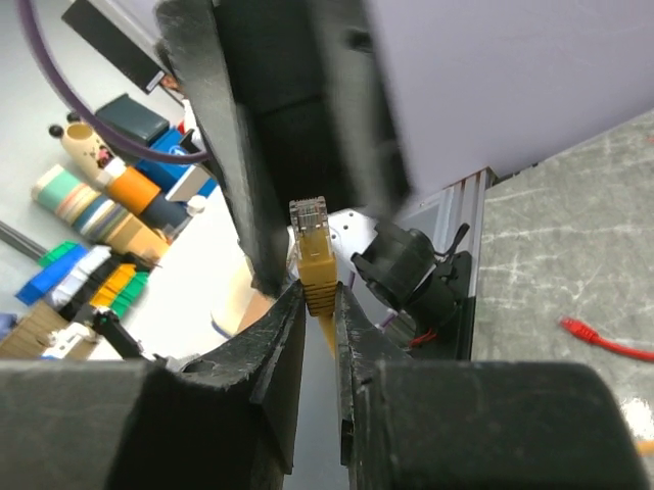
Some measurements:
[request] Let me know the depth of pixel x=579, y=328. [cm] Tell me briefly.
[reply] Pixel x=579, y=328 lies at roughly 37.7 cm from the camera.
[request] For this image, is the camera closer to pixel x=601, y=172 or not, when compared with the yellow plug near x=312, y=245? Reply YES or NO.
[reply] NO
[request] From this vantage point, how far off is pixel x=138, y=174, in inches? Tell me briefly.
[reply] The camera is separated from pixel x=138, y=174 by 86.7 in.
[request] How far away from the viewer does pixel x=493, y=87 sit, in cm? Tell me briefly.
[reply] Pixel x=493, y=87 sits 59.2 cm from the camera.
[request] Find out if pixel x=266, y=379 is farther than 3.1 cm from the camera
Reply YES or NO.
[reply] YES
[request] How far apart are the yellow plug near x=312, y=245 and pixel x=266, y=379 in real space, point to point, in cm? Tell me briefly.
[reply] The vector from the yellow plug near x=312, y=245 to pixel x=266, y=379 has a length of 7.5 cm.
